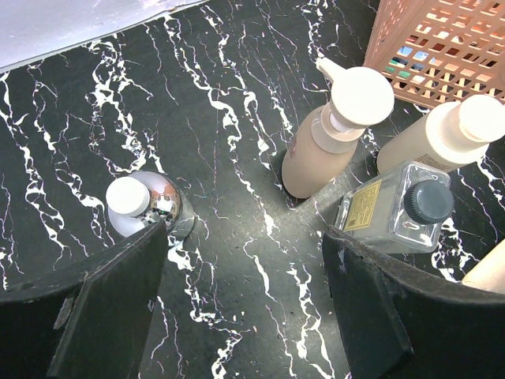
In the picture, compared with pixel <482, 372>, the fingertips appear higher.
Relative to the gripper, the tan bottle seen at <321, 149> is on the right.
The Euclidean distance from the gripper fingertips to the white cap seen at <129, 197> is 13.5 cm.
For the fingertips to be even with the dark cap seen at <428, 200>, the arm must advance 7.0 cm.
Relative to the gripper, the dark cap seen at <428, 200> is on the right.
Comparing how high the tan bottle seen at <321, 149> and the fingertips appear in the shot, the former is higher.
